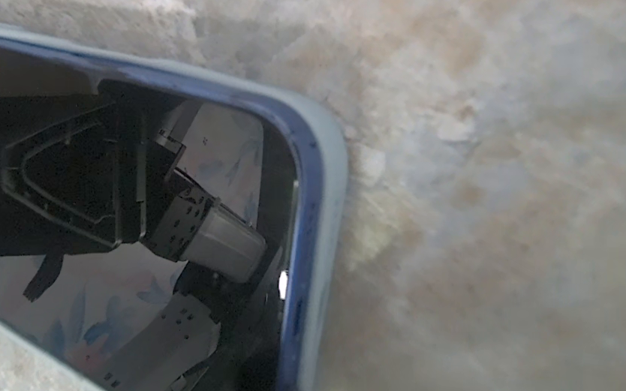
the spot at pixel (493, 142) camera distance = 0.087 m.
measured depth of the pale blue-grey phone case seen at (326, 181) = 0.092 m.
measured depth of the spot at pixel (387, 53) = 0.090 m.
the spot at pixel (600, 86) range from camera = 0.079 m.
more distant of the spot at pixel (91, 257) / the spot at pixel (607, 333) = The spot at pixel (91, 257).
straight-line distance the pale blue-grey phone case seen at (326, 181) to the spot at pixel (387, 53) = 0.024 m.
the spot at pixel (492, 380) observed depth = 0.096 m.
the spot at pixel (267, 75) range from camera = 0.099 m.
